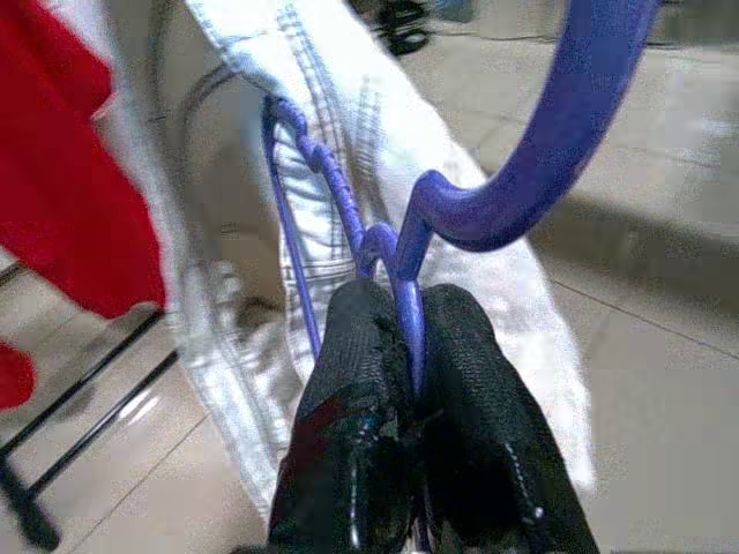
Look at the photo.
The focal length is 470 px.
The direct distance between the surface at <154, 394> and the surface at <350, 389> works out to 103 cm.
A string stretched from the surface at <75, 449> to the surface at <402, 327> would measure 105 cm.
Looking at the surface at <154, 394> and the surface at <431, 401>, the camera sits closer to the surface at <431, 401>.
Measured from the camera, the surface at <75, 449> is 90 cm away.
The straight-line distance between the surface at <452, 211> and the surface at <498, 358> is 2 cm.
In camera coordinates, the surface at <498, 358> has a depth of 7 cm.
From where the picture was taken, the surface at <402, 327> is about 8 cm away.
